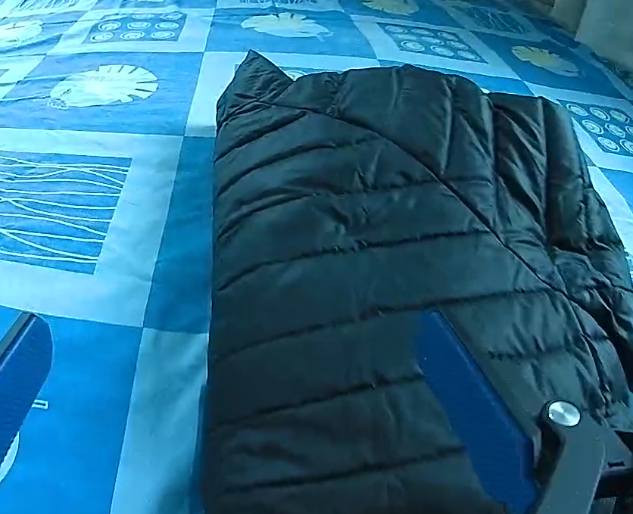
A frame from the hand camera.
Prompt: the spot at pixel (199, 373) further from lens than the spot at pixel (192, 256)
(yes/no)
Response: no

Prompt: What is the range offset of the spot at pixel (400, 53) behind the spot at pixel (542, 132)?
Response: approximately 330 mm

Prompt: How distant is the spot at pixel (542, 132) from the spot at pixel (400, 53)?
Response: approximately 392 mm

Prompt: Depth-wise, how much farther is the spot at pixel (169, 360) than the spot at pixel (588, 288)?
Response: approximately 45 mm

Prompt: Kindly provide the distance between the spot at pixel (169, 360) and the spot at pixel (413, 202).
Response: approximately 172 mm

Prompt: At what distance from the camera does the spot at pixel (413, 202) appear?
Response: approximately 240 mm

